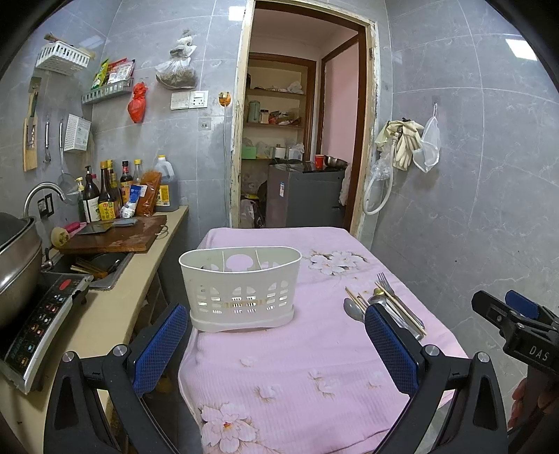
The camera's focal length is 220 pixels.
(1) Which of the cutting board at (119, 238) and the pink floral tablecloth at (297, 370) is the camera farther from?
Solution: The cutting board
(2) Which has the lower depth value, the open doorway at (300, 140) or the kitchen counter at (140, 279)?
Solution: The kitchen counter
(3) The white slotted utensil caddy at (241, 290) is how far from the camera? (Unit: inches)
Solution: Around 11.9 in
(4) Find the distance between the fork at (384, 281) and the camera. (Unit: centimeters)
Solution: Around 48.4 cm
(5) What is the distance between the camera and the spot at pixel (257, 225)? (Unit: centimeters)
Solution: Around 204.3 cm
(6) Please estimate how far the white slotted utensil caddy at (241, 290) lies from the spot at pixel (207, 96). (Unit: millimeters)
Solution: Around 879 mm
